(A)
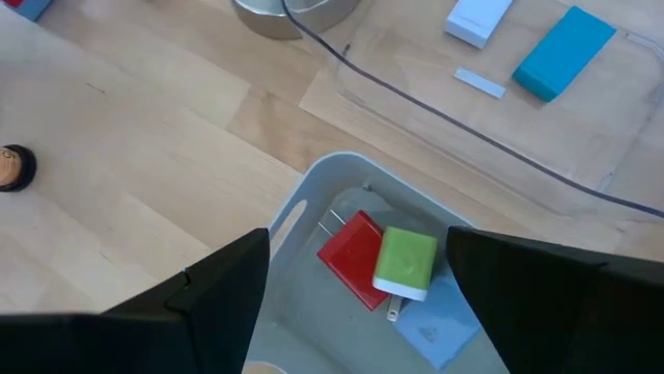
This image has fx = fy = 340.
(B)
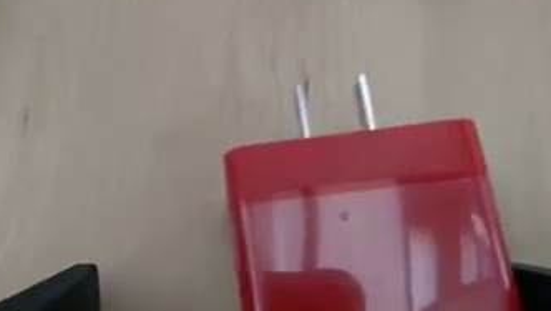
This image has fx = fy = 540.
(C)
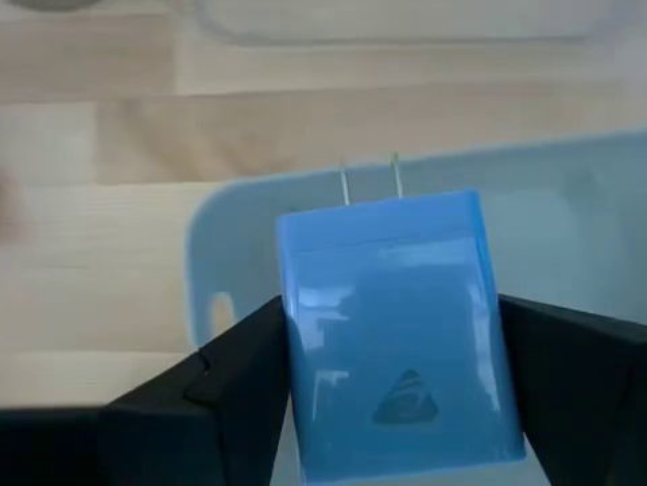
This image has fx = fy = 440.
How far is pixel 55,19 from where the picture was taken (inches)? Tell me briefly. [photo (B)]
5.2 in, roughly.
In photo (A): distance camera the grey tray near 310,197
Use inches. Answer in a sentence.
The depth is 8.7 in.
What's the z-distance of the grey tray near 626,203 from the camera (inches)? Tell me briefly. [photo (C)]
8.0 in from the camera.
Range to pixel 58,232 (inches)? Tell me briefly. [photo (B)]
Maybe 4.4 in.
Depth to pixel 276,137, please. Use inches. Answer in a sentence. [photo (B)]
It's roughly 4.8 in from the lens.
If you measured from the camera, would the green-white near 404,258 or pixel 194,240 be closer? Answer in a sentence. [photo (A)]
The green-white near 404,258 is nearer.
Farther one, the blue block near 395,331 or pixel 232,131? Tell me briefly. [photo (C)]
Looks like pixel 232,131.
